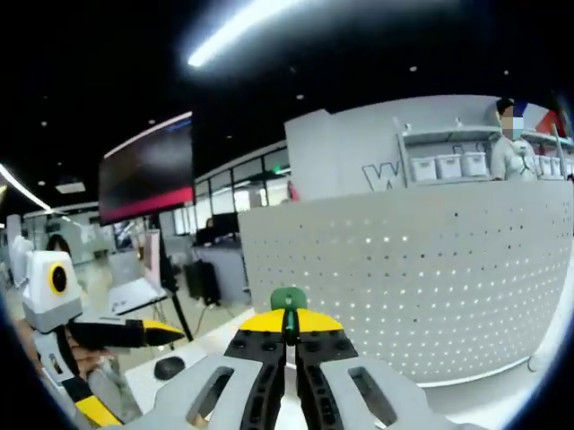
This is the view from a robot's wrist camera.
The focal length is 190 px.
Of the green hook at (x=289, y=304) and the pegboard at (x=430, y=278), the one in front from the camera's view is the green hook.
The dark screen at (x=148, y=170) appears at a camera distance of 53.9 centimetres.
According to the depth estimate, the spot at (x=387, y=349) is 23.6 centimetres from the camera.
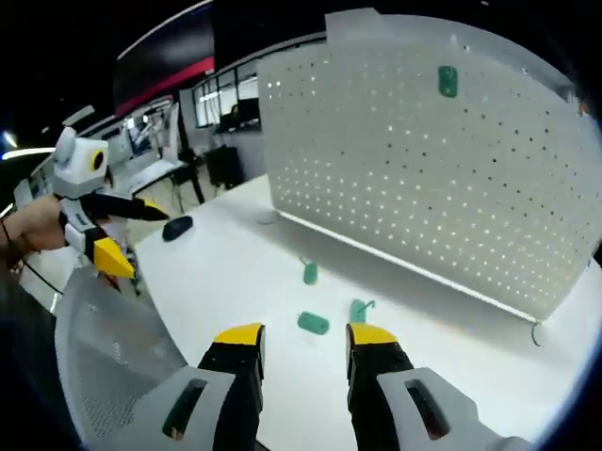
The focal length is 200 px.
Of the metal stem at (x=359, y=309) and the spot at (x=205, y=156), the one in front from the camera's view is the metal stem at (x=359, y=309).
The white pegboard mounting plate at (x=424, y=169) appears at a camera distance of 23.2 centimetres.
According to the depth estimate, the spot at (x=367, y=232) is 35.1 centimetres from the camera.
